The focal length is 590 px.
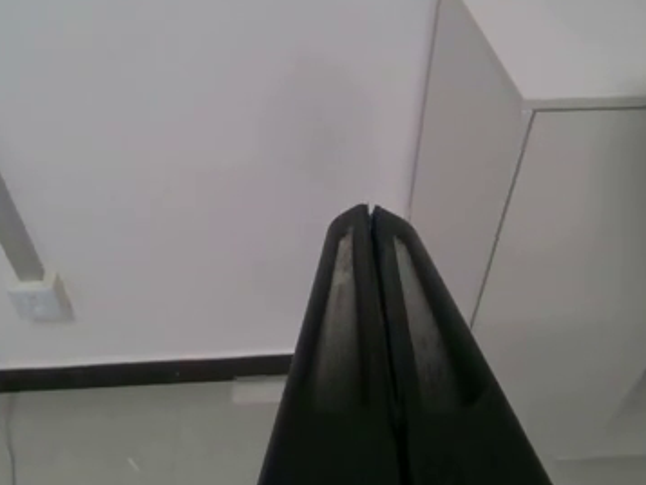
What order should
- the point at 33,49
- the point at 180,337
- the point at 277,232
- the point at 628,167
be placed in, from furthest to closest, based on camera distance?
the point at 180,337 → the point at 277,232 → the point at 33,49 → the point at 628,167

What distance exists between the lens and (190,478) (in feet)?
3.832

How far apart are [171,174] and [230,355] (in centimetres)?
48.5

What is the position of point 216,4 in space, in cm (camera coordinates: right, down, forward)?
(-13.6, -30.1, 74.8)

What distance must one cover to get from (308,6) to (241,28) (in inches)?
3.59

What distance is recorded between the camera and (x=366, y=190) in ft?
3.183

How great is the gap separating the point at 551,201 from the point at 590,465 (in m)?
0.846

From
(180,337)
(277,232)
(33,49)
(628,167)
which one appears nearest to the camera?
(628,167)

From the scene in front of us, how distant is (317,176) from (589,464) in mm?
819

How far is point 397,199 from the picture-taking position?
0.987 m

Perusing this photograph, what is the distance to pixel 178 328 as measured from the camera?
1.183 meters

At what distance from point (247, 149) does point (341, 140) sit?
0.143m

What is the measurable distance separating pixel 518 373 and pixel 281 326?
0.527m

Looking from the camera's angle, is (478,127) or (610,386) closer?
(478,127)

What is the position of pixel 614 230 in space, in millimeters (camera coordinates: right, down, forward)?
(310, -13, 628)

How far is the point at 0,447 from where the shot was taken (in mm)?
1203

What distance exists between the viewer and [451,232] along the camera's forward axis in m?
0.758

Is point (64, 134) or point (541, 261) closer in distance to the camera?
point (541, 261)

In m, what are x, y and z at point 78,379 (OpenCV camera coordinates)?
(-0.528, 0.294, 1.261)

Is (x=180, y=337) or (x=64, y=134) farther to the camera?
(x=180, y=337)

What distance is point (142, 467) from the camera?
1179 millimetres

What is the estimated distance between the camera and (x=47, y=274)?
1044 mm

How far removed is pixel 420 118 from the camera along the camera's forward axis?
88.4 cm
